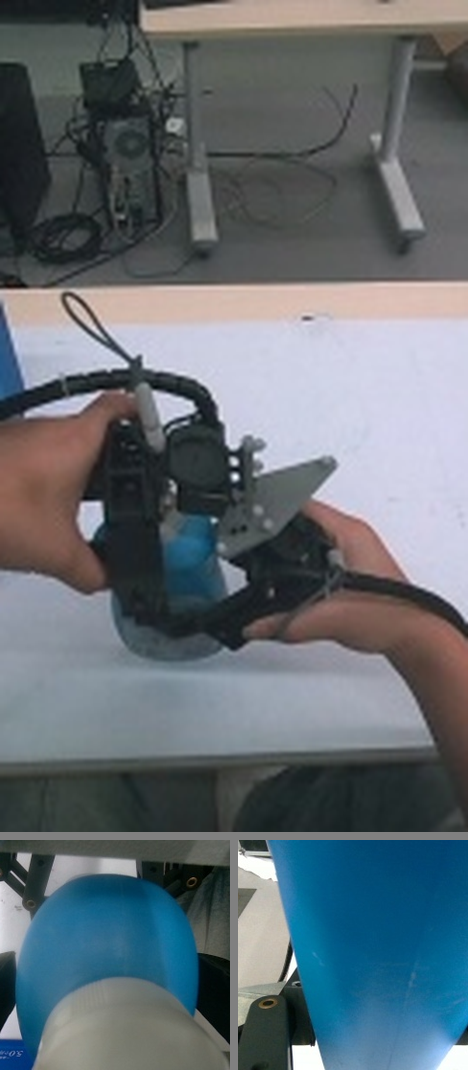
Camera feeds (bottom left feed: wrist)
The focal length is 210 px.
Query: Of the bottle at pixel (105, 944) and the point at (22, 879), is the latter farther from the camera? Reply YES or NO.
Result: YES
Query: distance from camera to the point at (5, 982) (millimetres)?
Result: 79 mm
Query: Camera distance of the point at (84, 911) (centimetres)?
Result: 6.9 cm
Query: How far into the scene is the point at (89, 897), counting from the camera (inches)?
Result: 2.8 in
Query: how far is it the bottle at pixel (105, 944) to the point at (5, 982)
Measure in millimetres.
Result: 46 mm
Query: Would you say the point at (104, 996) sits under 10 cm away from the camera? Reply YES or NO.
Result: YES
